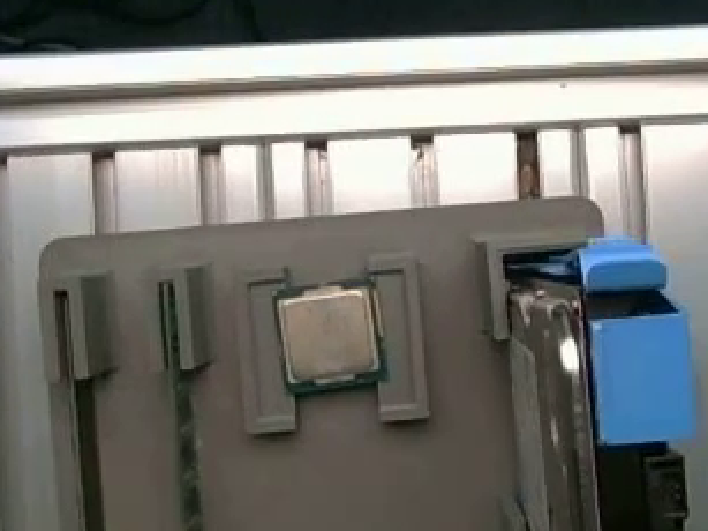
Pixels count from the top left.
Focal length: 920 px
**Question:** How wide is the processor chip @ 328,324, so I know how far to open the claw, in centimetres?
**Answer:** That'd be about 3.4 cm.

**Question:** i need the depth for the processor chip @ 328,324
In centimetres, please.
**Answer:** Depth: 32.2 cm.

